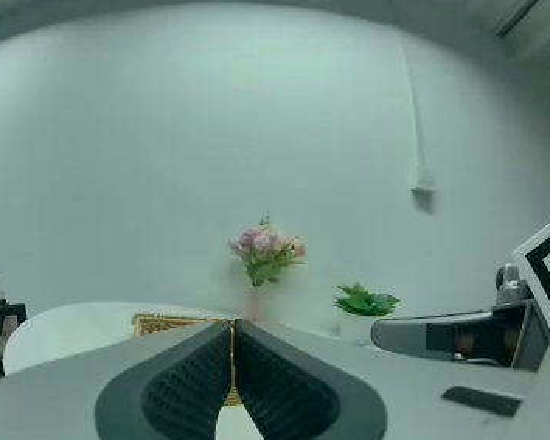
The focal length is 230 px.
1. Has the spot at (x=78, y=342) got more than 24 centimeters of space between it and the camera?
Yes.
2. The spot at (x=67, y=117) or the spot at (x=305, y=13), farther from camera?
The spot at (x=305, y=13).
3. How far is the spot at (x=345, y=160) located from the spot at (x=163, y=117)? (in centimetres) Roughly is fine.
76 centimeters.
